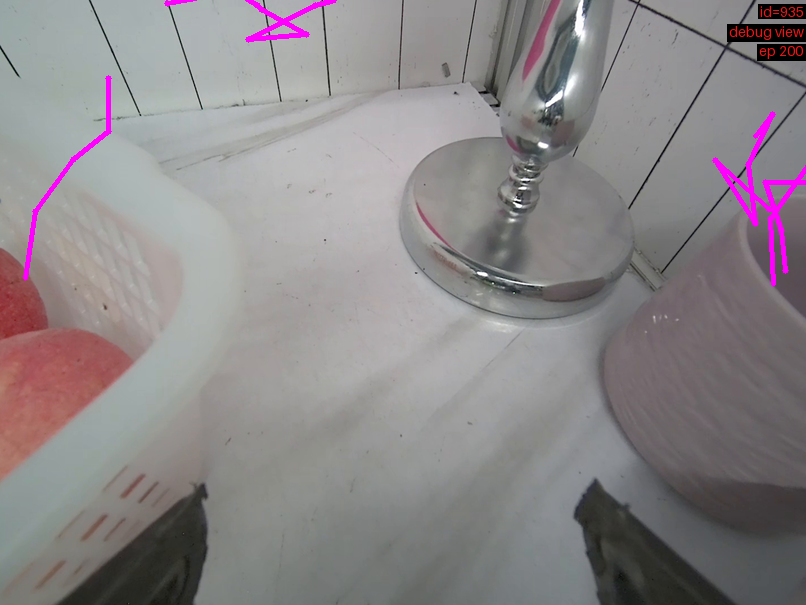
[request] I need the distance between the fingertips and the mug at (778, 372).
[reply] Looks like 0.121 metres.
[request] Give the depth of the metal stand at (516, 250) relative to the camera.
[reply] Around 0.224 metres.
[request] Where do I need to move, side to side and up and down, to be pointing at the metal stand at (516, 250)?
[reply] Translate 0.073 metres right and 0.012 metres up.
